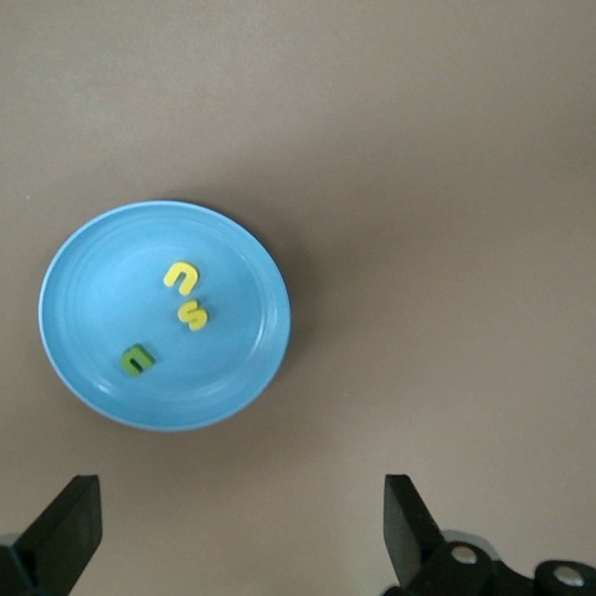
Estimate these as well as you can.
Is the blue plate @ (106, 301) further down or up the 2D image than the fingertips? up
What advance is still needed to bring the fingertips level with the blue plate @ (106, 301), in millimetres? 235
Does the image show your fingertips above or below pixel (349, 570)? above
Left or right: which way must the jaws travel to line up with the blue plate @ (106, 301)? left
